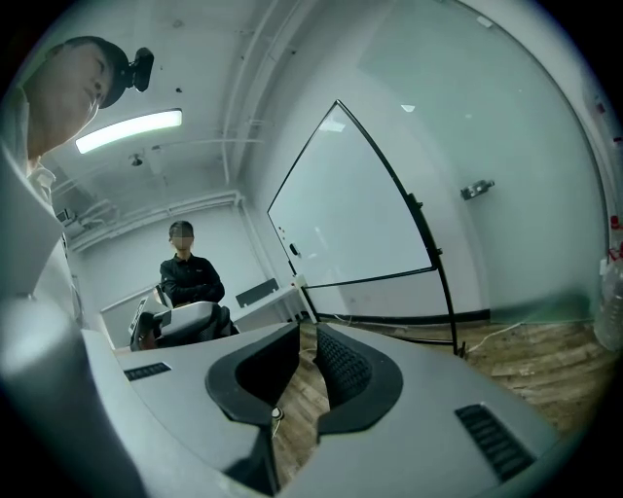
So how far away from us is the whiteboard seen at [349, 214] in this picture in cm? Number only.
80.0
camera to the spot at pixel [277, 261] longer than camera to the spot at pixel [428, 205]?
Yes
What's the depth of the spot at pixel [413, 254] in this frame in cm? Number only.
60.2
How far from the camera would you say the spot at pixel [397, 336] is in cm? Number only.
129.5
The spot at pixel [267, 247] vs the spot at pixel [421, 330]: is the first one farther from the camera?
Yes
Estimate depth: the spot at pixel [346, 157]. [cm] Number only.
67.4
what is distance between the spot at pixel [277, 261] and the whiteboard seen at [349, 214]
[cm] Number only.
229.5
